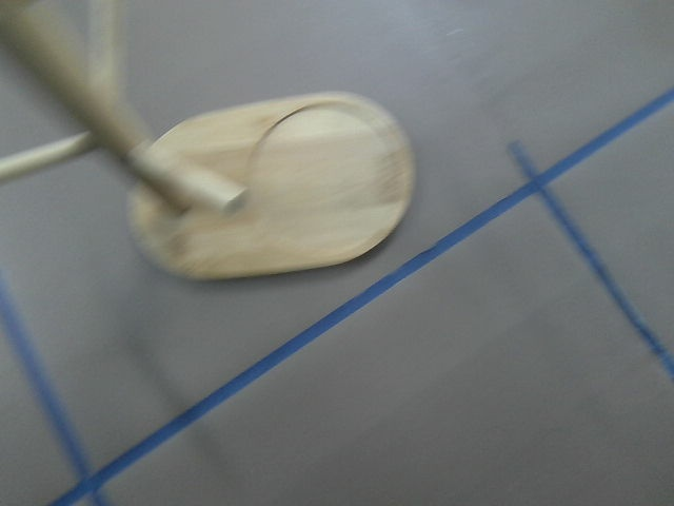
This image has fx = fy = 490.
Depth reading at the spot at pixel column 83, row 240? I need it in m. 0.372
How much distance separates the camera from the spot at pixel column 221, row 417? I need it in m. 0.350
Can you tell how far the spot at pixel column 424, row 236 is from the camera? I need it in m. 0.381
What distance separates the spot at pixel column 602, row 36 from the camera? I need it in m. 0.425
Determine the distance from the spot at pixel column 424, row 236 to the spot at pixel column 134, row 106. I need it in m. 0.261
